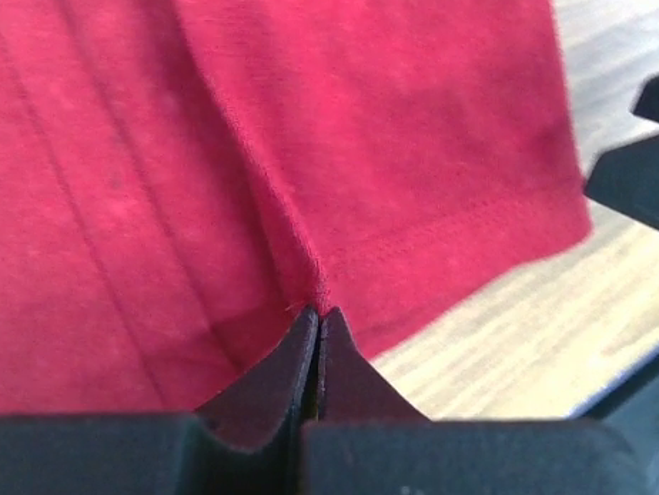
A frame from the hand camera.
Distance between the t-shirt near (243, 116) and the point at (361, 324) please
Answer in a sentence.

The point at (361, 324) lies at a distance from the t-shirt near (243, 116) of about 6.9 cm.

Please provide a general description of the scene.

A piece of red fabric with visible folds and a stitched hem lies on a pale, wood-grained surface. The dark jaws of a gripper extend from the bottom of the view and meet at a fold in the fabric. Other dark objects are partly visible at the right edge.

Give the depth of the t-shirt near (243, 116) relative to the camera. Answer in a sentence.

The t-shirt near (243, 116) appears at a camera distance of 14.2 cm.

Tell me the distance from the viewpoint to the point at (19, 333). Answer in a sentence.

The point at (19, 333) appears at a camera distance of 12.9 cm.

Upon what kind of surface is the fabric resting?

On a light, wood-grained surface.

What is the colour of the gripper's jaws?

The gripper's jaws are dark, appearing nearly black.

